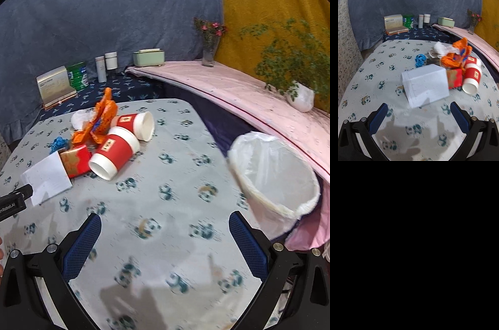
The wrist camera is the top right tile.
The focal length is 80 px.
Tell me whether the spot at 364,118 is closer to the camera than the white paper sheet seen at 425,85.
yes

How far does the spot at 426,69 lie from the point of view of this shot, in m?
Somewhere near 0.198 meters.

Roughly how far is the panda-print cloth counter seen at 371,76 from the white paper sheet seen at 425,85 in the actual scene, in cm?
My estimate is 19.8 centimeters.

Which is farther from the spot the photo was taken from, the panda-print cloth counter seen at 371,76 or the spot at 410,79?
The panda-print cloth counter seen at 371,76, by depth.

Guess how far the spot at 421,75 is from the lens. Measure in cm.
Somewhere near 17.5 centimeters.

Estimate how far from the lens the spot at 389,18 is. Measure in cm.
Around 56.5 centimeters.

